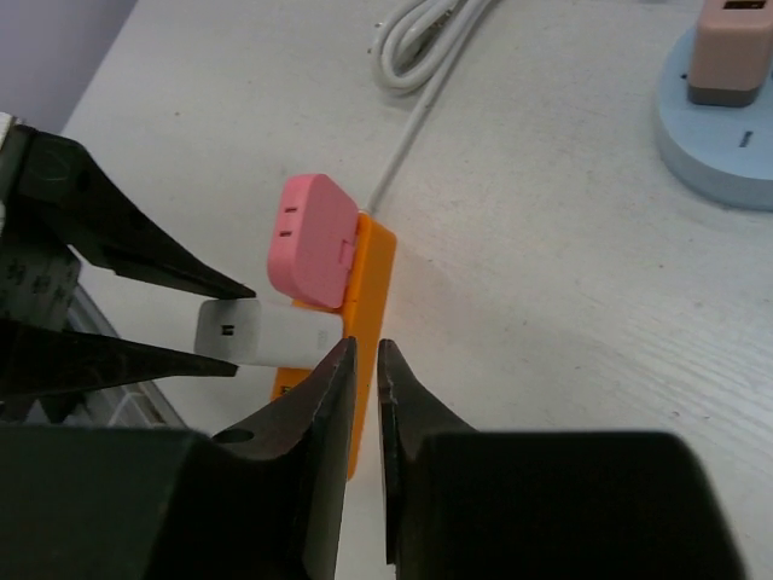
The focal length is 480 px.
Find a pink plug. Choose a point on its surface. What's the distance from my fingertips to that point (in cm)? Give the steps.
Where the fingertips would meet: at (366, 349), depth ≈ 14.9 cm
Pink plug: at (315, 232), depth ≈ 24.4 cm
Ahead = object depth − fingertip depth = 24.4 − 14.9 = 9.5 cm
Right of the fingertips ≈ -3.0 cm
Down from the fingertips ≈ -5.0 cm
Straight-line distance = √(ahead² + right² + down²) = √(9.5² + (-3.0)² + (-5.0)²) = 11.1 cm
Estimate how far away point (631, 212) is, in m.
0.239
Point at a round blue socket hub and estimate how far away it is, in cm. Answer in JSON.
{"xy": [715, 148], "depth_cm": 20.1}
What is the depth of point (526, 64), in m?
0.295
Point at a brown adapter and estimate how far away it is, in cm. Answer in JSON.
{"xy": [733, 30], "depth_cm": 16.8}
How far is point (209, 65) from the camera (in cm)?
49.4
